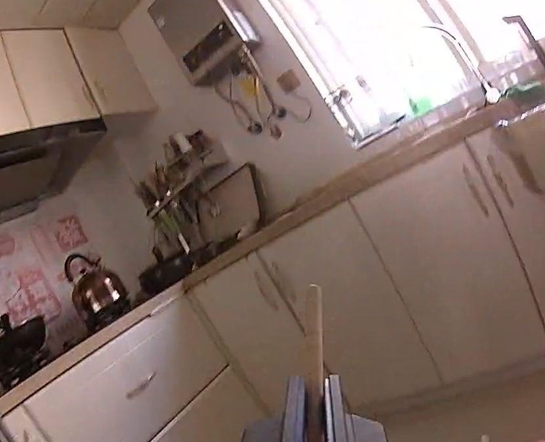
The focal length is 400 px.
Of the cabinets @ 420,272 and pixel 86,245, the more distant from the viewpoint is pixel 86,245.
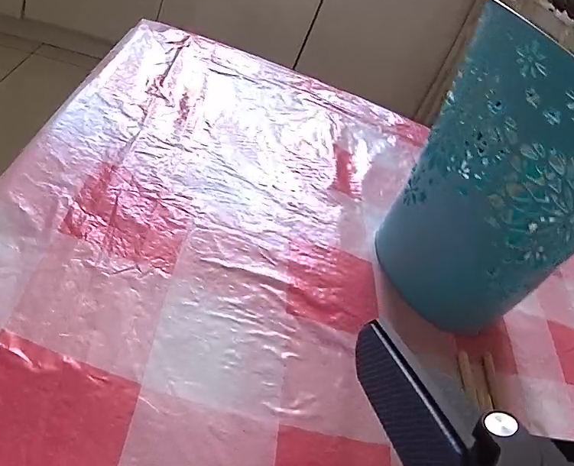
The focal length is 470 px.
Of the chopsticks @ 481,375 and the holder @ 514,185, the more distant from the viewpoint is the chopsticks.
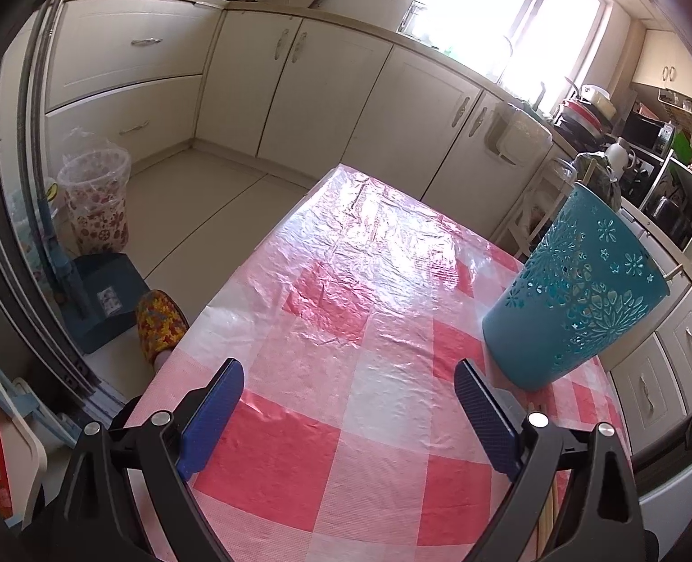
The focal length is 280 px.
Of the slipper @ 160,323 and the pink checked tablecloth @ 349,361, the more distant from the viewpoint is the slipper.
